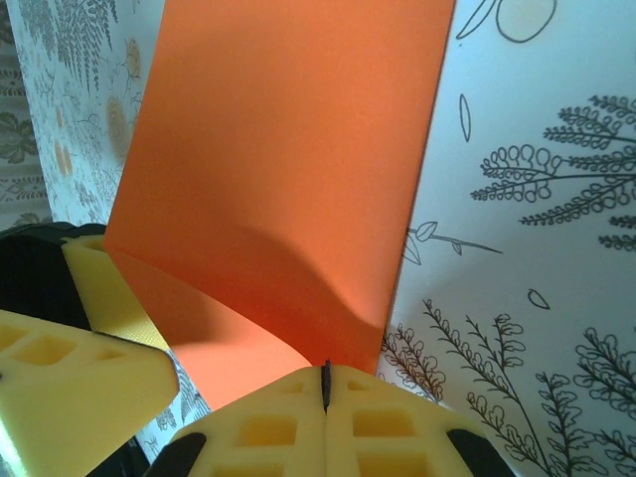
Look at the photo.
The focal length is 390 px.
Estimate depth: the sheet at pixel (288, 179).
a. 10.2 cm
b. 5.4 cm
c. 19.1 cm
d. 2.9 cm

a. 10.2 cm

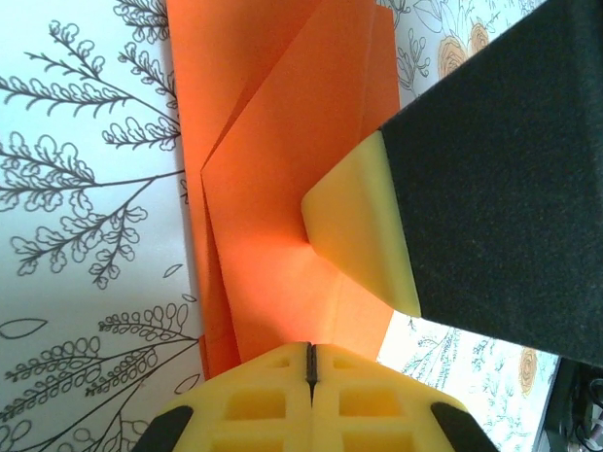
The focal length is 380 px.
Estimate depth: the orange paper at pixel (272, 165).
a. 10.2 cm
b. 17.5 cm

a. 10.2 cm

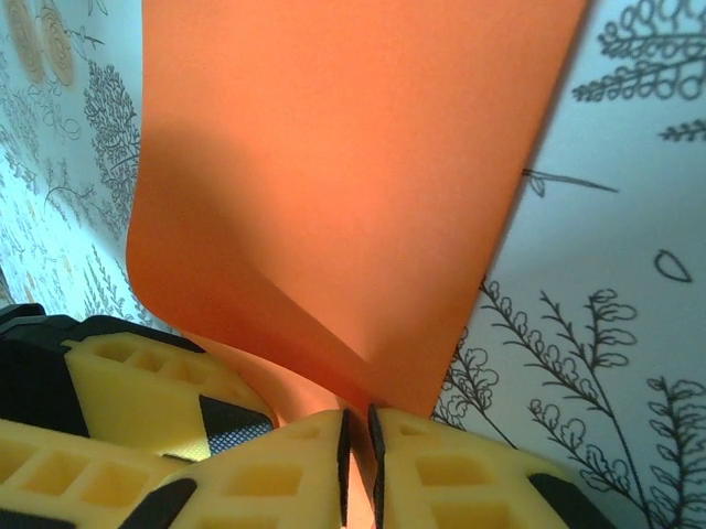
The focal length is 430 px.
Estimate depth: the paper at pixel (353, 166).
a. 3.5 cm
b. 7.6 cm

b. 7.6 cm

